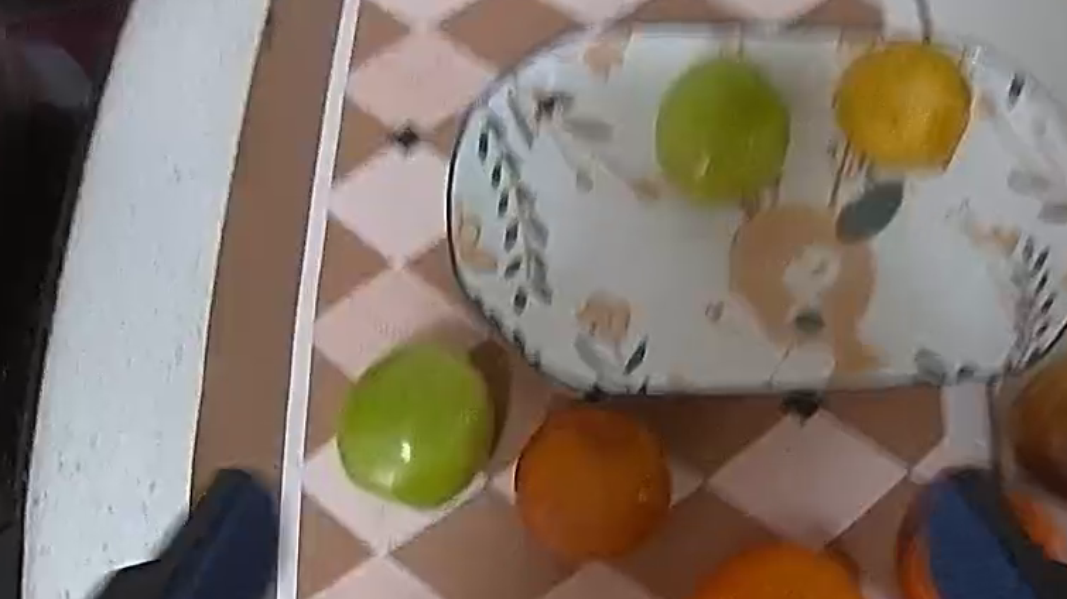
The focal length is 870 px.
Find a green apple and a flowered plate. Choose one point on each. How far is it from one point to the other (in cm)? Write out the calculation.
Green apple: at (421, 416), depth: about 28.8 cm
Flowered plate: at (854, 274), depth: about 35.0 cm
Gap in the image plane: about 17.3 cm
Depth gap = 35.0 - 28.8 = 6.2 cm
Distance = sqrt(gap in the image plane^2 + depth gap^2) = sqrt(17.3^2 + 6.2^2) = 18.4 cm
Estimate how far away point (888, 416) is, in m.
0.33
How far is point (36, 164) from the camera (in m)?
0.38
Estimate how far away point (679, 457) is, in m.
0.33
